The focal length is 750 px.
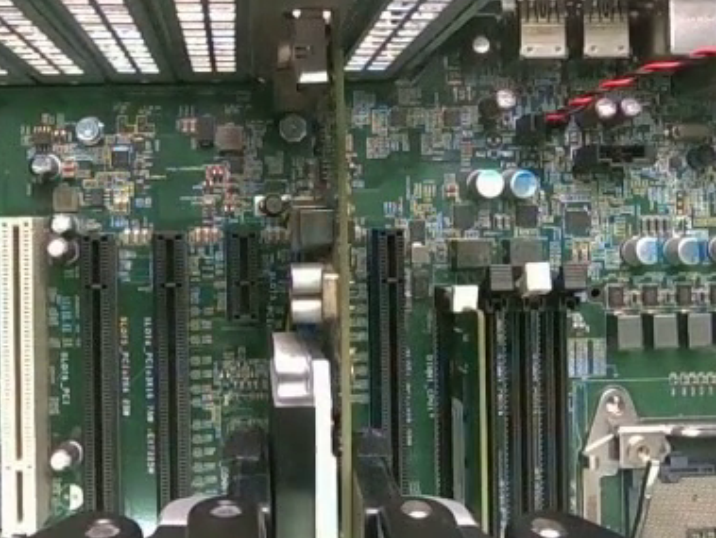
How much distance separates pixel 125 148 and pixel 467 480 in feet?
0.448

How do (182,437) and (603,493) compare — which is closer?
(182,437)

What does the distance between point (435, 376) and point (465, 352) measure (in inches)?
0.83

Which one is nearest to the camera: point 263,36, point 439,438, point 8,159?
point 263,36

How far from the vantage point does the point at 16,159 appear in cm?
20.1

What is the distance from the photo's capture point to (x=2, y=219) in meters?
0.188

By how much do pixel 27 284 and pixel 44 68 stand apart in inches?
2.27

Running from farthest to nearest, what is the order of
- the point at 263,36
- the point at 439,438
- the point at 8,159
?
the point at 439,438
the point at 8,159
the point at 263,36

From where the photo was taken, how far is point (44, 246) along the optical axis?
19.9cm

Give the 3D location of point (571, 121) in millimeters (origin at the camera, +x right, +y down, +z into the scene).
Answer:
(62, -43, 223)

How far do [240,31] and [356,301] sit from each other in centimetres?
8.8

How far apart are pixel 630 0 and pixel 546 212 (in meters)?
0.063

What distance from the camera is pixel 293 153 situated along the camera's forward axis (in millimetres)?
213

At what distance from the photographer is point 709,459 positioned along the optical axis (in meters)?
0.236

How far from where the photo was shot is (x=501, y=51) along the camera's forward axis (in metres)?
0.216

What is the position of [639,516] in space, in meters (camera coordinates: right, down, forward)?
(0.081, 0.071, 0.233)

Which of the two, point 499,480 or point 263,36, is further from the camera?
point 499,480

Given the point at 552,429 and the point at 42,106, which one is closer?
the point at 42,106

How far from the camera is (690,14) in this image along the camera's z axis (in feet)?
0.658

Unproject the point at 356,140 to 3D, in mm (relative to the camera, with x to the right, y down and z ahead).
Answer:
(-1, -37, 216)

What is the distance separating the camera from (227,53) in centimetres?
17.6

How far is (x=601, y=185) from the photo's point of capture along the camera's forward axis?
0.228m

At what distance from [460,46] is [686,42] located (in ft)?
0.191
